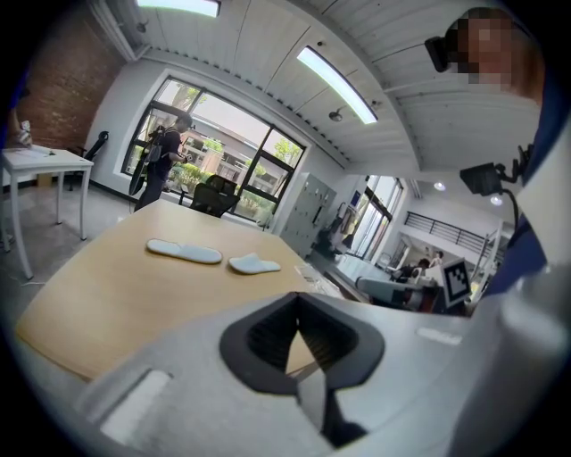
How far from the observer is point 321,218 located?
9.550 feet

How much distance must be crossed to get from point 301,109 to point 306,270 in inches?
109.37

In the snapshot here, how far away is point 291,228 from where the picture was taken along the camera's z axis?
2.679 metres

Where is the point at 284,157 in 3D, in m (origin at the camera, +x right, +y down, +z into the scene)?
(-0.144, -1.576, 2.879)

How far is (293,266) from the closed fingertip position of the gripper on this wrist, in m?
0.645

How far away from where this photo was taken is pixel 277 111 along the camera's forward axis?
2076mm

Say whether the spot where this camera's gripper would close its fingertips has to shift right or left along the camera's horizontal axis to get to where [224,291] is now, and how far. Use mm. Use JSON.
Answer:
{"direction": "left", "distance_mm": 194}

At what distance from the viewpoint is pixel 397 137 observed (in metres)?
1.531

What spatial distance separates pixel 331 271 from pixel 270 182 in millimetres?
2407

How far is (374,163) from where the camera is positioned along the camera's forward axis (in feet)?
8.264

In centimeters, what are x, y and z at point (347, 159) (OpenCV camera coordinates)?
(148.1, -172.8, 310.8)

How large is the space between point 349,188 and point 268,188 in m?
2.253

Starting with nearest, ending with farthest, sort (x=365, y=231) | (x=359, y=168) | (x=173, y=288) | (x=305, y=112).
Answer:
(x=173, y=288) < (x=305, y=112) < (x=359, y=168) < (x=365, y=231)

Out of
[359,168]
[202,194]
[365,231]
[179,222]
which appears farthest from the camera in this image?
[365,231]

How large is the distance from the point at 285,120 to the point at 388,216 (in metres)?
5.574

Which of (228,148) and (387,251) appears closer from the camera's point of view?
(228,148)

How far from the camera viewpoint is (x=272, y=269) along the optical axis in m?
0.577

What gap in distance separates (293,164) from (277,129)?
871mm

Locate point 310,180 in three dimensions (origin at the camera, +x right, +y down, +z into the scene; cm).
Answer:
(40.2, -88.4, 252.4)

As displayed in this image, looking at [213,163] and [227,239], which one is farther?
[213,163]

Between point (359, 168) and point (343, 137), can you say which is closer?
point (343, 137)

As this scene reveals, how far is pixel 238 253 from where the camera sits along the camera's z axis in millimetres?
586

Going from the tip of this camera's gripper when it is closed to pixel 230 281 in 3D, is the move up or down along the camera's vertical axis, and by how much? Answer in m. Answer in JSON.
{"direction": "down", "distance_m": 0.124}

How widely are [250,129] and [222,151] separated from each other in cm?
73.2

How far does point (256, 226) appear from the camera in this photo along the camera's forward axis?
2812mm

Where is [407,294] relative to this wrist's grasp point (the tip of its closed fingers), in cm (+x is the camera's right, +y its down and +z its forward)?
(15.5, 4.3, 2.8)

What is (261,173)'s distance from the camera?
281.9 cm
